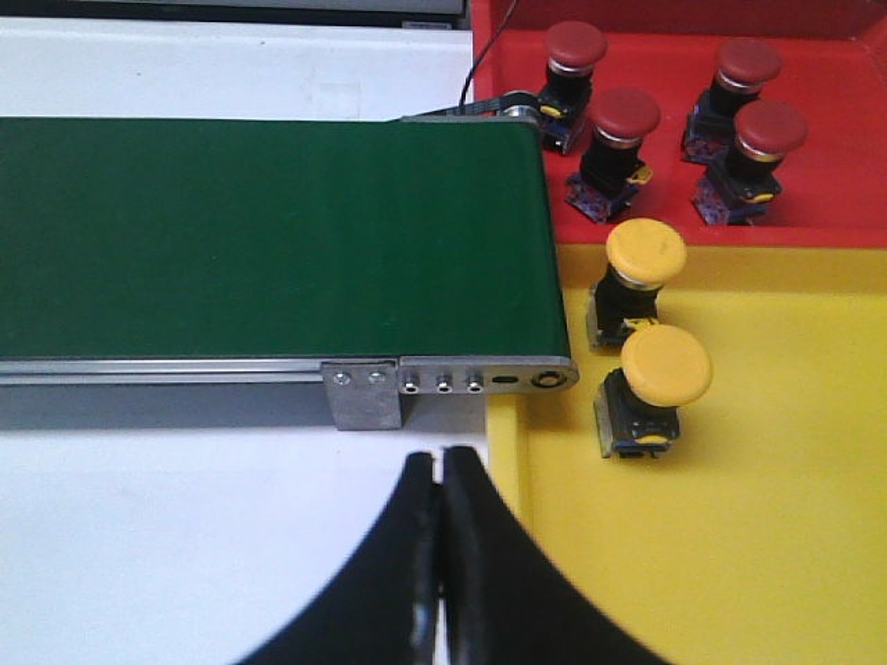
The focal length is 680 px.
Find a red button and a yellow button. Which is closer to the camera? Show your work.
Red button: at (577, 45), depth ≈ 40.6 cm
Yellow button: at (667, 366), depth ≈ 28.7 cm
Depths: 28.7 < 40.6
Closer: yellow button
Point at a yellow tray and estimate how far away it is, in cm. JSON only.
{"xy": [735, 547], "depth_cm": 32.3}
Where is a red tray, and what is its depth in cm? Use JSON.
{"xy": [663, 42], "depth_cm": 53.1}
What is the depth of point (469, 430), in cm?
35.5
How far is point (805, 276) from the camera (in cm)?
39.6
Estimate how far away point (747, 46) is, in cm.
40.8
